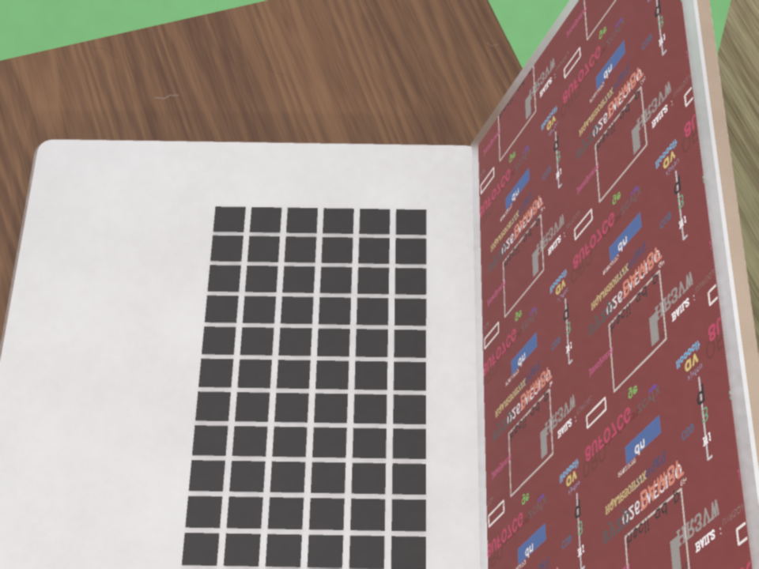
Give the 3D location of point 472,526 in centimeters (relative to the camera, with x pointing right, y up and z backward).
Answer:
(4.3, -11.2, -76.2)

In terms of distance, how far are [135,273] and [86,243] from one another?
3.3cm

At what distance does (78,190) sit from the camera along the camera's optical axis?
2.872 feet

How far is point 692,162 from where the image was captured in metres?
0.64

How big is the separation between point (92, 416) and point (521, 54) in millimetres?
1415

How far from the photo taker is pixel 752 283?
47.88 inches

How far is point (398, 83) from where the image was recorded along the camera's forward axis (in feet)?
3.07

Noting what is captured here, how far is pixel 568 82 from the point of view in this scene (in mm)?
781

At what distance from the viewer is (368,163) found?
2.909 feet

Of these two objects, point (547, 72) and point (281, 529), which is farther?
point (547, 72)

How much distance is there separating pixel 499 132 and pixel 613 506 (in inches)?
10.83

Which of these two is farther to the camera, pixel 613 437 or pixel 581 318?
pixel 581 318

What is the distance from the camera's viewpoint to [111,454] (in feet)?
2.57

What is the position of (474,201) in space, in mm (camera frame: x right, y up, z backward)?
(50, 43, -869)

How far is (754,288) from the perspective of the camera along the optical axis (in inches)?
47.81

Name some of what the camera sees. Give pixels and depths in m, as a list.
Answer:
- laptop (399, 335): 0.821 m

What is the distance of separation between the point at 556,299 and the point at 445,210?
146 millimetres

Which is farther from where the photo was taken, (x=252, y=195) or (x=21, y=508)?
(x=252, y=195)
